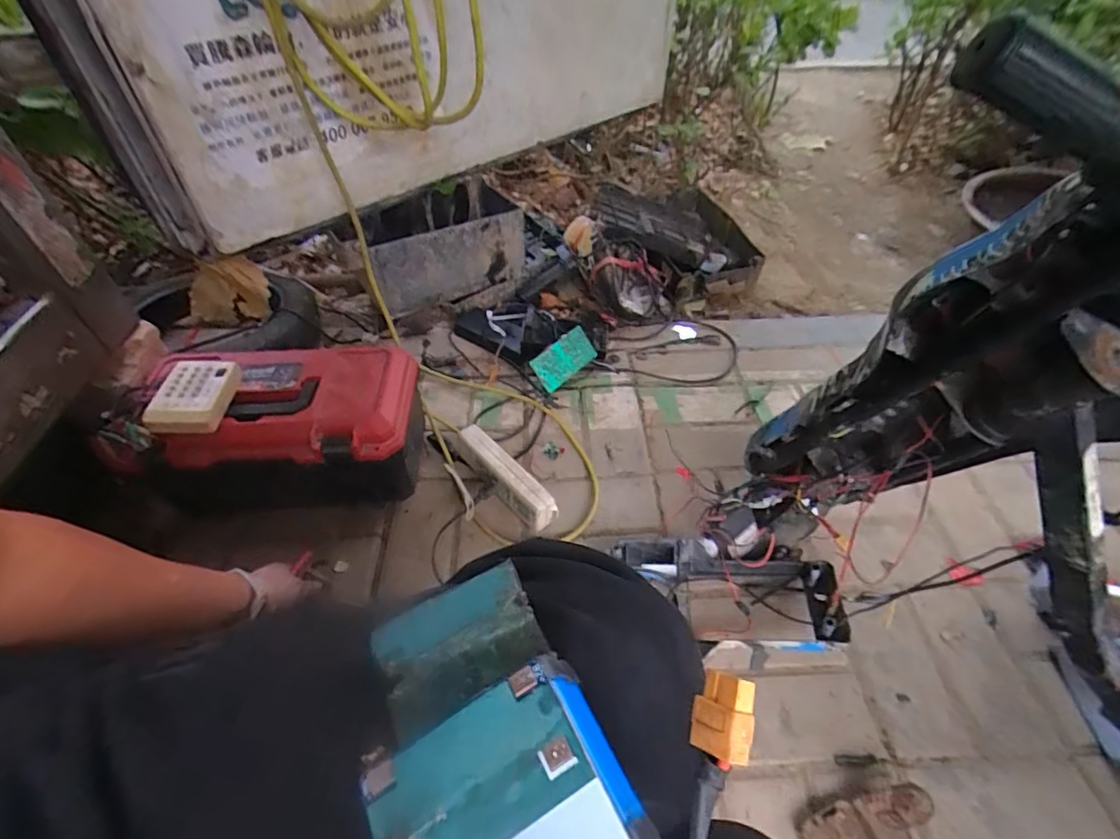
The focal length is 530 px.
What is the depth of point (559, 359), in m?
0.946
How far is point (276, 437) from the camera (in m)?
0.650
